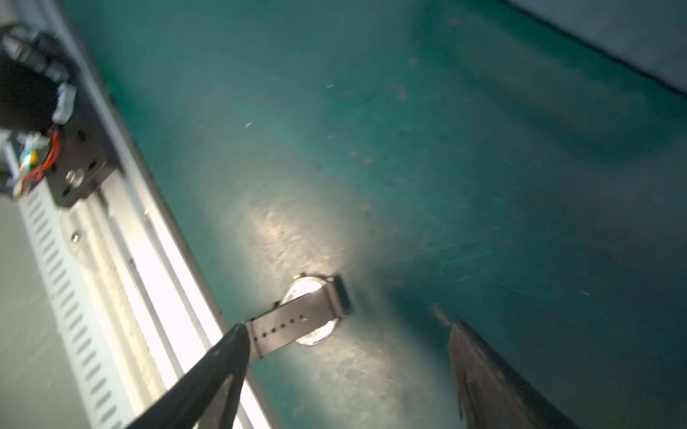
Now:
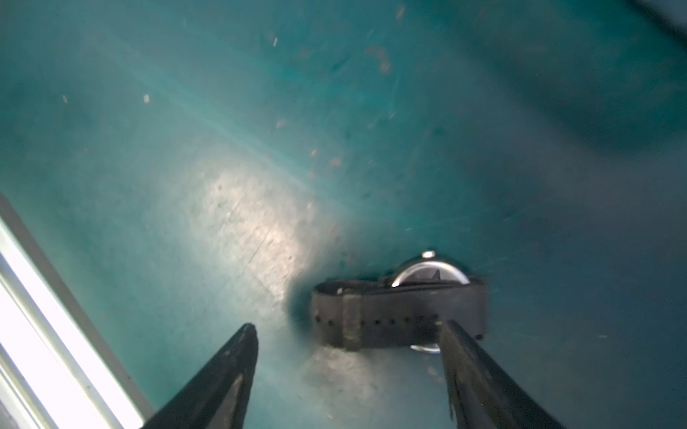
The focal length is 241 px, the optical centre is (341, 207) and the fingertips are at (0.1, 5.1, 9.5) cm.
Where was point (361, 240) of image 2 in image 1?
[385, 214]
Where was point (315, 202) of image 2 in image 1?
[352, 188]
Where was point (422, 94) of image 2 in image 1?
[430, 114]
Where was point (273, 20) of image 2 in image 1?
[329, 72]
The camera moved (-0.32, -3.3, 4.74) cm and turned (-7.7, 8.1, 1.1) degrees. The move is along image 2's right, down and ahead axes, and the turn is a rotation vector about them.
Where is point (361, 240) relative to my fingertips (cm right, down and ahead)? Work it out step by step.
Match in image 1: (385, 214)
Lens distortion: small
With the camera's turn undone = (385, 214) rotated by (7.7, -8.1, -1.1) degrees = (350, 181)
Disparity in y = 181 - 240 = -59 px
Pixels from centre = 181 - 207 = -26 px
Depth = (focal length · move down - pixels from centre · move ahead) / disparity = (241 · (-3.3) - (-26) · 4.74) / (-59) = (-795.3 - (-123.24)) / (-59) = -672.06 / (-59) = 11.4 cm
Right of the camera ≈ 0.9 cm
Down from the camera ≈ 1.4 cm
Offset = (right, down, depth) - fingertips = (0.9, 1.4, 11.4) - (0.1, 5.1, 9.5) = (0.8, -3.7, 1.9) cm
If I closed now, would that point be between the fingertips? no
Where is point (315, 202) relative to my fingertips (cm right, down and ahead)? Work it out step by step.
Match in image 1: (352, 188)
Lens distortion: small
With the camera's turn undone = (352, 188) rotated by (7.7, -8.1, -1.1) degrees = (317, 155)
Disparity in y = 155 - 202 = -47 px
Pixels from centre = 155 - 207 = -52 px
Depth = (focal length · move down - pixels from centre · move ahead) / disparity = (241 · (-3.3) - (-52) · 4.74) / (-47) = (-795.3 - (-246.48)) / (-47) = -548.82 / (-47) = 11.7 cm
Right of the camera = (x - centre x) · depth / focal length = (315 - 341) · 11.7 / 241 = -1.3 cm
Down from the camera = (y - centre y) · depth / focal length = (202 - 207) · 11.7 / 241 = -0.2 cm
Offset = (right, down, depth) - fingertips = (-1.3, -0.2, 11.7) - (0.1, 5.1, 9.5) = (-1.4, -5.3, 2.2) cm
If I closed now, would that point be between the fingertips? no
